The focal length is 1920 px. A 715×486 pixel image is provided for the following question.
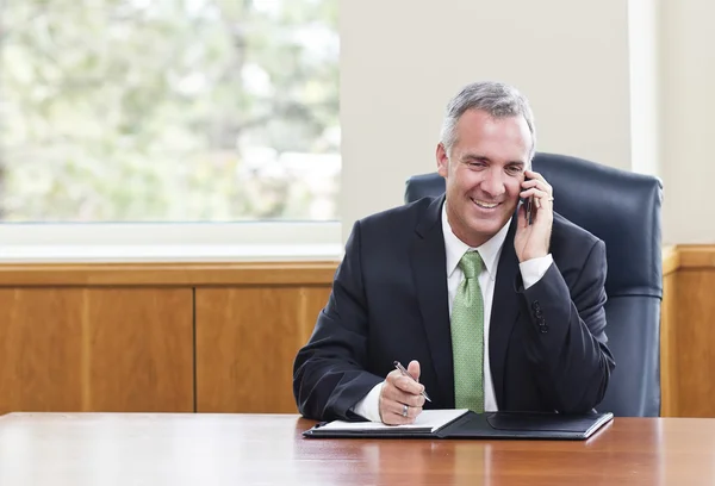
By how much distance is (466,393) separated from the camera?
4.13 m

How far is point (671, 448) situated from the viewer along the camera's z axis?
3178 mm

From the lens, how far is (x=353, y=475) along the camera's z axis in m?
2.93

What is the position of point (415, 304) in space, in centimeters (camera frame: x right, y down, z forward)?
(13, 13, 422)

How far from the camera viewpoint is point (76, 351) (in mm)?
6024

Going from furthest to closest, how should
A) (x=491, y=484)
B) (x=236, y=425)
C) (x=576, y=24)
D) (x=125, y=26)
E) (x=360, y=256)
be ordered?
(x=125, y=26), (x=576, y=24), (x=360, y=256), (x=236, y=425), (x=491, y=484)

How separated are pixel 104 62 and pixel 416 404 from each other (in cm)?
376

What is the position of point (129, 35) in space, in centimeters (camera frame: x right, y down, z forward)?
(-83, -76, 698)

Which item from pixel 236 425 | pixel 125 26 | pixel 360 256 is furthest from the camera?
pixel 125 26

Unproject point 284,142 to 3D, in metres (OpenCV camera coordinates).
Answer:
(-0.26, -0.36, 6.86)

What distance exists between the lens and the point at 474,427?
11.4 ft

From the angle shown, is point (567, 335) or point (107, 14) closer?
point (567, 335)

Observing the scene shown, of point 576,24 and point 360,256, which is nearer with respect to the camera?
point 360,256

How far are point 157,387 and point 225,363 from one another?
234 mm

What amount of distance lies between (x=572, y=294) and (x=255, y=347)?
199cm

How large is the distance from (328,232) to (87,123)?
1.02m

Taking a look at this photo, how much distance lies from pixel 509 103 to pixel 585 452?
3.86 ft

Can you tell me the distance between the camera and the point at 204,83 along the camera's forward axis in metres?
6.92

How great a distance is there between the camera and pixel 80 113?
277 inches

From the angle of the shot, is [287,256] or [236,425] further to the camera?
[287,256]

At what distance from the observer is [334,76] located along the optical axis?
682cm

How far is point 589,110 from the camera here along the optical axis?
5.52 meters

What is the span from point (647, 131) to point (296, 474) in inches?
118
